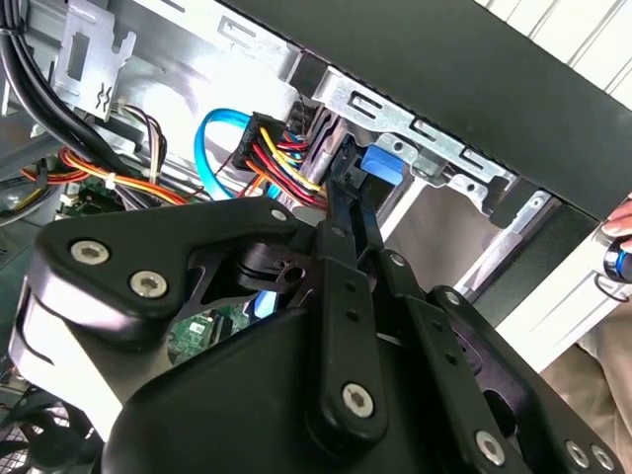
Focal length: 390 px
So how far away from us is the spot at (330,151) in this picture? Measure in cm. 16.8
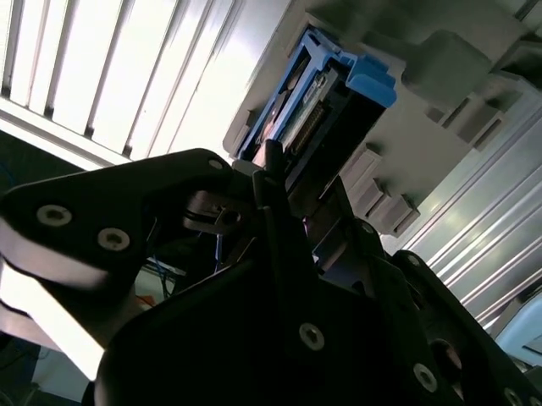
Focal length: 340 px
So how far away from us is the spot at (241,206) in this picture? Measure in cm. 11.1
